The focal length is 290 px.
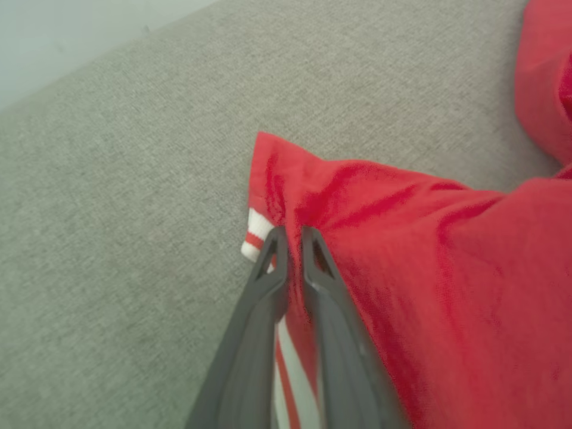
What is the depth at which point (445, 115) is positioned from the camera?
0.15 m

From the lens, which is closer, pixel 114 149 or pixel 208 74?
pixel 114 149

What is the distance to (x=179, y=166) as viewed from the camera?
136 mm

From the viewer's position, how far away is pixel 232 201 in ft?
0.41

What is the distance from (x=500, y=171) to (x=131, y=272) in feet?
0.54

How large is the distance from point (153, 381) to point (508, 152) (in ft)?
0.59

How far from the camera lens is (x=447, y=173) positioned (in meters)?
0.13

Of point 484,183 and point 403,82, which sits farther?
point 403,82

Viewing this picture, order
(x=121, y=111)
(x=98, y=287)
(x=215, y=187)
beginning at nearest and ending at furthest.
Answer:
(x=98, y=287) < (x=215, y=187) < (x=121, y=111)

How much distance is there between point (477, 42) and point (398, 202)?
154 millimetres

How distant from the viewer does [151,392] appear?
0.09 m

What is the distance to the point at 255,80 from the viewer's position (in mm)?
169

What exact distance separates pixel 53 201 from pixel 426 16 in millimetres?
262

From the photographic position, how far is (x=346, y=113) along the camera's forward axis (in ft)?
0.50

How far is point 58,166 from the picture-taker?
14.0cm

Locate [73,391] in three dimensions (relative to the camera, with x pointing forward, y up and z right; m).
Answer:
(0.092, -0.057, -0.069)

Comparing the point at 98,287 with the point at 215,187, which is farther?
the point at 215,187

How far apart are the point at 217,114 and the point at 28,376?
0.440 ft

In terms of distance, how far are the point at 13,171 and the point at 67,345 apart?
3.98 inches

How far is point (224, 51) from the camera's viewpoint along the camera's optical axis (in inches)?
7.16

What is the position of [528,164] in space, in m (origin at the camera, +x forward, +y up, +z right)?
(0.136, 0.024, 0.116)

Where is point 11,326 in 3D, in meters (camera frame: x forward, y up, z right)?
(0.101, -0.041, -0.099)

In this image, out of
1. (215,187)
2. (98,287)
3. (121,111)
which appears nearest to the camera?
(98,287)
